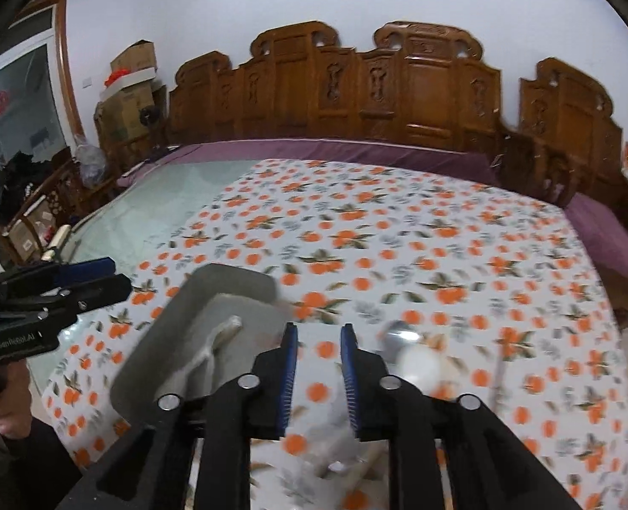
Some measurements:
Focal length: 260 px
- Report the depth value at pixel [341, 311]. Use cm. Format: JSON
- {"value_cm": 30.1}
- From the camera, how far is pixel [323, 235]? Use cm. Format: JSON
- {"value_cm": 41.7}
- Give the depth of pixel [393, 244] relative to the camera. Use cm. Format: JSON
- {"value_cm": 38.4}
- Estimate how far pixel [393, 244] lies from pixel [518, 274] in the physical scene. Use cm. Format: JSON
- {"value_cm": 20.9}
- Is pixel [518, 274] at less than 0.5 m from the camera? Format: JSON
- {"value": true}
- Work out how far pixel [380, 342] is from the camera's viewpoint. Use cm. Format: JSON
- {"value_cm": 26.4}
